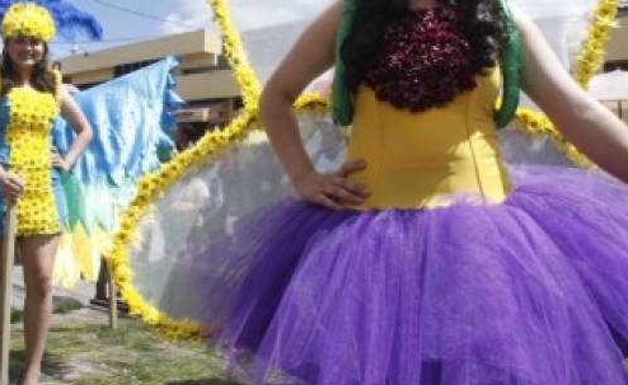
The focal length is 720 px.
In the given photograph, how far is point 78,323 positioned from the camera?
4.98 metres

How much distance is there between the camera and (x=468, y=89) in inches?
58.8

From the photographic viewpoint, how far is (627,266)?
141 centimetres

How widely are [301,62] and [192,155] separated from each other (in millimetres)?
493

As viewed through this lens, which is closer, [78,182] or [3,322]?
[3,322]

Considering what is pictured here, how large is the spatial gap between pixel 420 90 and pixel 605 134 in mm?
358

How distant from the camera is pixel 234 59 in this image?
223cm

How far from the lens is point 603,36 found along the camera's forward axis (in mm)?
2069

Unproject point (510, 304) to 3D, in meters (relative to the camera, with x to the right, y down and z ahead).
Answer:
(0.31, 0.17, 1.21)

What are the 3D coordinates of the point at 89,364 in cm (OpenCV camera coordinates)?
(-123, 93, 394)

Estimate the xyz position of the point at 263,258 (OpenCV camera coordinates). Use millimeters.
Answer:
(-107, 137, 1526)

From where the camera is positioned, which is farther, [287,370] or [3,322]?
[3,322]

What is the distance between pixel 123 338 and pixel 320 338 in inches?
138

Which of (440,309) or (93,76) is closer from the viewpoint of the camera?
(440,309)

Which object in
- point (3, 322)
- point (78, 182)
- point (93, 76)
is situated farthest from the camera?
point (93, 76)

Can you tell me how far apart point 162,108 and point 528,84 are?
334 cm

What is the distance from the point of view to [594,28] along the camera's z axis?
2.07 m

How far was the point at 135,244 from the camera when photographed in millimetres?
1891

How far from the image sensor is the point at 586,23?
6.88 feet

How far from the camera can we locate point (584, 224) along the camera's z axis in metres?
1.46

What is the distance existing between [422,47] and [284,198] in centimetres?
51

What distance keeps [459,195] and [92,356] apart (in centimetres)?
320

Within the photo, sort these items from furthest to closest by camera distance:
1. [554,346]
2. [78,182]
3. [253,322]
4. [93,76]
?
[93,76]
[78,182]
[253,322]
[554,346]
